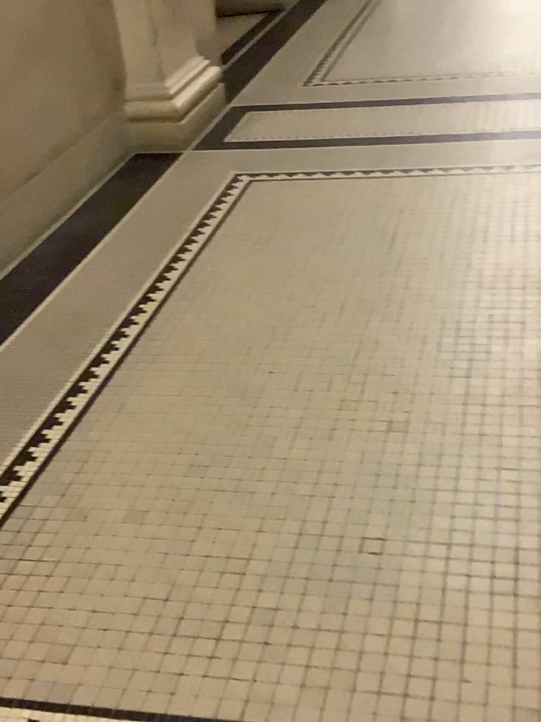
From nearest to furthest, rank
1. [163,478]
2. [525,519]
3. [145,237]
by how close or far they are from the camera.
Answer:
1. [525,519]
2. [163,478]
3. [145,237]

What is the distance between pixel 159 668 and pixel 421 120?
3.36m

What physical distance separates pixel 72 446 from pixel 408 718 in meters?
1.16

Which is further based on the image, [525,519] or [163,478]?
[163,478]

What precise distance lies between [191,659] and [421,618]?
43 cm

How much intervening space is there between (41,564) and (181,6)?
11.8 ft

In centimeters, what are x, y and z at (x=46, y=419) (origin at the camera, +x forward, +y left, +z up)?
(251, 58, -15)

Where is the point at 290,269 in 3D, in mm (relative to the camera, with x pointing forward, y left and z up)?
(3180, -66, 300)

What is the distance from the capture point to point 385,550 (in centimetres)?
191

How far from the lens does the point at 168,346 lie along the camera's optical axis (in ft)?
9.17

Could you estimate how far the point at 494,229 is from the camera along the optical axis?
130 inches

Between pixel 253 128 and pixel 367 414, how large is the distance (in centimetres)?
258

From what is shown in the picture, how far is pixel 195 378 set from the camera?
2.61 metres

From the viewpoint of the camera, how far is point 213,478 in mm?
2193

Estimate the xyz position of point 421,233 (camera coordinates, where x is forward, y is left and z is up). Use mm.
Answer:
(3347, -527, 443)

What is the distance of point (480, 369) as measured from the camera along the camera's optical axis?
2485 millimetres

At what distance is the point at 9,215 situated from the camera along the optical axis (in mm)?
3386

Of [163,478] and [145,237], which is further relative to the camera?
[145,237]

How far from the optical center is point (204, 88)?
4961 millimetres

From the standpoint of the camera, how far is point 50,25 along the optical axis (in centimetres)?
365

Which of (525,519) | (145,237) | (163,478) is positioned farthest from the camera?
(145,237)

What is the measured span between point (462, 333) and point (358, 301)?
382 millimetres
